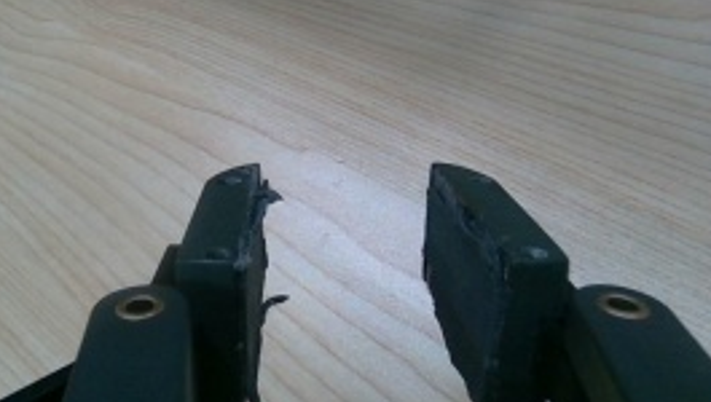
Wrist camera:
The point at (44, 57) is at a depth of 24 cm.
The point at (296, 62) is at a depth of 20 cm.
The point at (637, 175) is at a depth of 16 cm.
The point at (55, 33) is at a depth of 25 cm.
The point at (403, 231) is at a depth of 16 cm.
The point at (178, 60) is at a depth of 22 cm.
